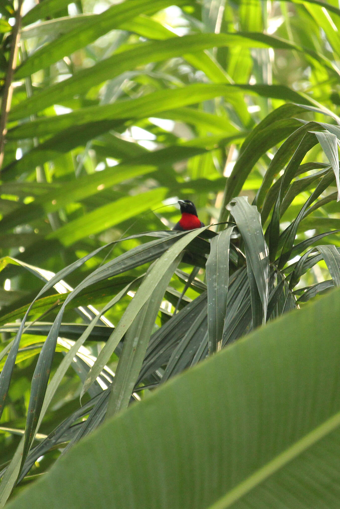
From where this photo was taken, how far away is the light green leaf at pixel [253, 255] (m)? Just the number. 1.179
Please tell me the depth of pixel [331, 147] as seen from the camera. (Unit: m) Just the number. 1.198
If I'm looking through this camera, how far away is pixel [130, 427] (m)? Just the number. 0.860
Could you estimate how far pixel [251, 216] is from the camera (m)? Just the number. 1.249
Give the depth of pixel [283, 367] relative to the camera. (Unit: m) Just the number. 0.879
